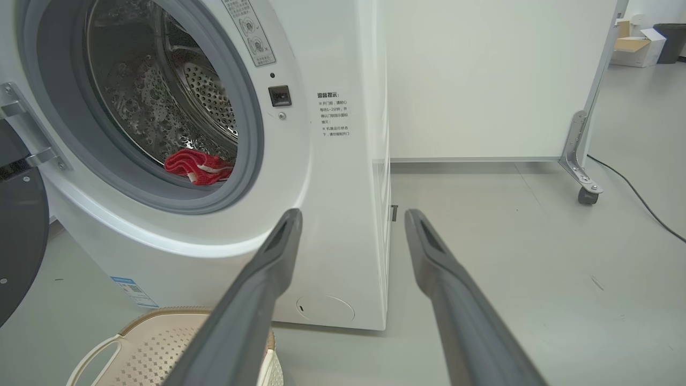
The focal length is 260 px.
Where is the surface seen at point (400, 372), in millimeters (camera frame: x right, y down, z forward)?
(98, 303, 432)

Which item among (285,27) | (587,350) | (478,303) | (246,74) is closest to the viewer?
(478,303)

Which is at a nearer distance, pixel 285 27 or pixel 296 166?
pixel 285 27

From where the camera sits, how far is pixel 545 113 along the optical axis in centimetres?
73.0

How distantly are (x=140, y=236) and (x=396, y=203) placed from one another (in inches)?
24.79

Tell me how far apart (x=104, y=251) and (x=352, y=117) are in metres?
0.512

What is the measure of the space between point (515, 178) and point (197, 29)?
36.99 inches

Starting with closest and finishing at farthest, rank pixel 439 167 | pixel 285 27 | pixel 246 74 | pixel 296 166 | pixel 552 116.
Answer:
pixel 285 27 < pixel 246 74 < pixel 296 166 < pixel 552 116 < pixel 439 167

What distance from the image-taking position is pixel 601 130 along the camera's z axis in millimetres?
1033

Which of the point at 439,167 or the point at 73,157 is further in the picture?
the point at 439,167

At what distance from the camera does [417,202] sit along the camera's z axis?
0.807 m

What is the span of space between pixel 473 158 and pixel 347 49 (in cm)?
77.2

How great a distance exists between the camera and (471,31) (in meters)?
0.650

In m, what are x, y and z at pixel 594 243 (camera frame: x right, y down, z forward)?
(0.603, 0.127, 0.604)

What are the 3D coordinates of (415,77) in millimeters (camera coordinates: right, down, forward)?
(210, -318, 742)

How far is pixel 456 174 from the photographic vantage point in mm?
910

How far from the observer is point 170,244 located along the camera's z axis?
427 millimetres

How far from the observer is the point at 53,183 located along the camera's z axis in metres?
0.379

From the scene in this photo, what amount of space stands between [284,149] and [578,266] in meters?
0.674

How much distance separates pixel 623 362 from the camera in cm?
39.7

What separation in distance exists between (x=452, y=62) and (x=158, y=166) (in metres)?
0.725

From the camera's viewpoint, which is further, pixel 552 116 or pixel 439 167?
pixel 439 167

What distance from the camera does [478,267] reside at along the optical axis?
591mm
